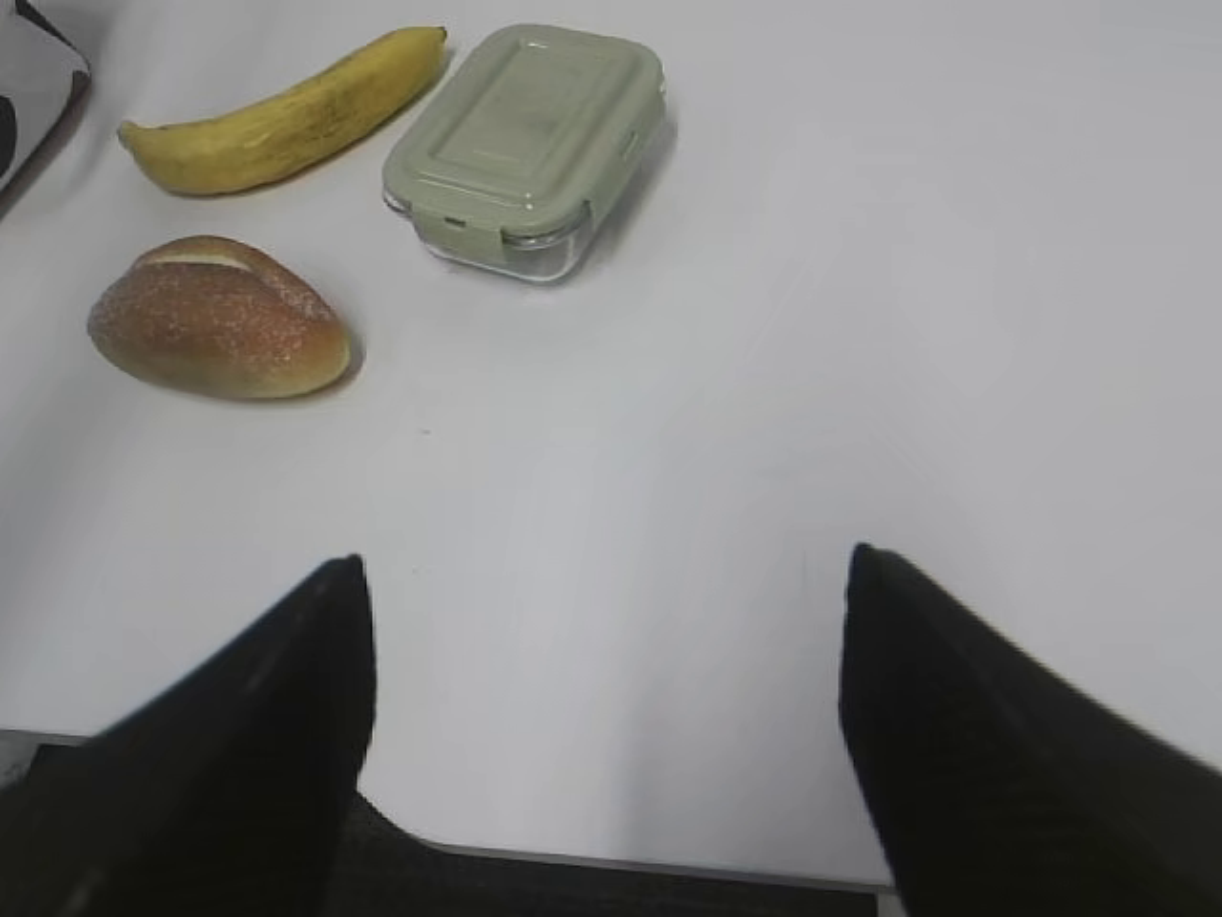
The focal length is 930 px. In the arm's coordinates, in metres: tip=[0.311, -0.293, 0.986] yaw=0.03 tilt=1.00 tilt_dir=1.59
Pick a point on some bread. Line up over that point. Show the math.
Bread: pixel (205, 316)
Where the gripper would land: (593, 873)
Gap right in the image ≈ -0.158 m
Gap up in the image ≈ 0.208 m
Image right, in the arm's axes = (cos(yaw), sin(yaw)) = (cos(0.03), sin(0.03)) = (1.000, 0.030)
Image up, in the arm's axes = (-sin(yaw), cos(yaw)) = (-0.030, 1.000)
Move = gap right × image right + gap up × image up = -0.158 × (1.000, 0.030) + 0.208 × (-0.030, 1.000) = (-0.164, 0.203) m
Goal = tip + move = (0.311, -0.293) + (-0.164, 0.203) = (0.147, -0.090) m
Length of the move = √((-0.164)² + 0.203²) = 0.261 m
Lined up before moving (within 0.02 m)? 0.261 ≥ 0.02, so no
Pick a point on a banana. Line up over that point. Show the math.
Banana: pixel (249, 148)
Where the gripper would land: (593, 873)
Gap right in the image ≈ -0.176 m
Gap up in the image ≈ 0.348 m
Image right, in the arm's axes = (cos(yaw), sin(yaw)) = (cos(0.03), sin(0.03)) = (1.000, 0.030)
Image up, in the arm's axes = (-sin(yaw), cos(yaw)) = (-0.030, 1.000)
Move = gap right × image right + gap up × image up = -0.176 × (1.000, 0.030) + 0.348 × (-0.030, 1.000) = (-0.186, 0.343) m
Goal = tip + move = (0.311, -0.293) + (-0.186, 0.343) = (0.125, 0.050) m
Length of the move = √((-0.186)² + 0.343²) = 0.390 m
Lined up before moving (within 0.02 m)? 0.390 ≥ 0.02, so no
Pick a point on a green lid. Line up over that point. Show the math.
Green lid: pixel (541, 125)
Where the gripper would land: (593, 873)
Gap right in the image ≈ -0.022 m
Gap up in the image ≈ 0.310 m
Image right, in the arm's axes = (cos(yaw), sin(yaw)) = (cos(0.03), sin(0.03)) = (1.000, 0.030)
Image up, in the arm's axes = (-sin(yaw), cos(yaw)) = (-0.030, 1.000)
Move = gap right × image right + gap up × image up = -0.022 × (1.000, 0.030) + 0.310 × (-0.030, 1.000) = (-0.031, 0.309) m
Goal = tip + move = (0.311, -0.293) + (-0.031, 0.309) = (0.280, 0.016) m
Length of the move = √((-0.031)² + 0.309²) = 0.311 m
Lined up before moving (within 0.02 m)? 0.311 ≥ 0.02, so no
